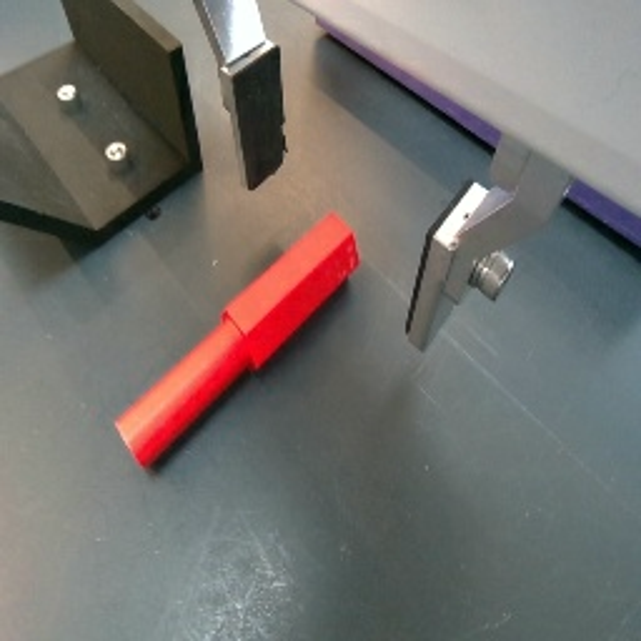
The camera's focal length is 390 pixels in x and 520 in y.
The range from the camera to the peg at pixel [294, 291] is 5.6 inches.
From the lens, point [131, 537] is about 4.8 inches away.
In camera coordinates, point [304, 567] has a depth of 4.8 inches.
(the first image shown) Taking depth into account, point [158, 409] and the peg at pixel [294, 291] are 2.2 inches apart.
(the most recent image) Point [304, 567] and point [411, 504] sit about 1.5 inches from each other.
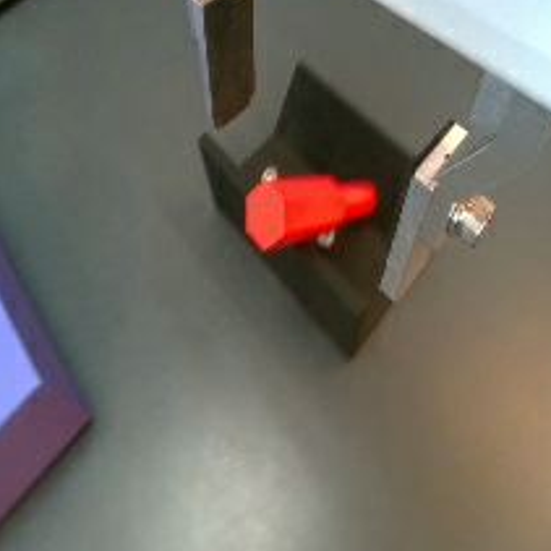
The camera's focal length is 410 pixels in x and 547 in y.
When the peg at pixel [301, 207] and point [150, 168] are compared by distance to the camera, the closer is the peg at pixel [301, 207].
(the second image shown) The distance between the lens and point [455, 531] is 7.8 inches.
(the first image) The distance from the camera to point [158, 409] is 4.9 inches.
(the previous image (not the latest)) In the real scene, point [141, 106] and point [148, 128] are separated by 0.4 inches, point to point.
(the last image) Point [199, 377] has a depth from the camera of 9.3 inches.
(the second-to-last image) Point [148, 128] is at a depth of 7.9 inches.
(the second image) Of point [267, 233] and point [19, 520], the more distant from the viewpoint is point [19, 520].
